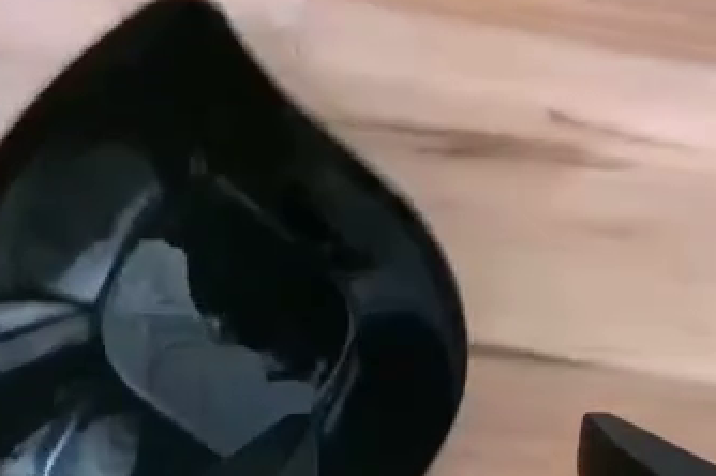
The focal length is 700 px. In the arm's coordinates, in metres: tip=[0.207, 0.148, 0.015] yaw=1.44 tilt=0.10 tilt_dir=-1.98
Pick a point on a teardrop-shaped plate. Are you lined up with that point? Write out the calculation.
Teardrop-shaped plate: pixel (198, 288)
Where the gripper would land: (459, 410)
Gap right in the picture: about -0.044 m
Gap up in the picture: about 0.019 m
Picture right, in the arm's axes = (cos(yaw), sin(yaw)) = (cos(1.44), sin(1.44)) = (0.130, 0.991)
Picture up, in the arm's axes = (-sin(yaw), cos(yaw)) = (-0.991, 0.130)
Move = gap right * picture right + gap up * picture up = -0.044 * (0.130, 0.991) + 0.019 * (-0.991, 0.130) = (-0.025, -0.041) m
New position = tip + move = (0.207, 0.148) + (-0.025, -0.041) = (0.182, 0.107) m
Length of the move = sqrt((-0.025)^2 + (-0.041)^2) = 0.048 m
Lined up (within 0.02 m)? 0.048 >= 0.02, so no
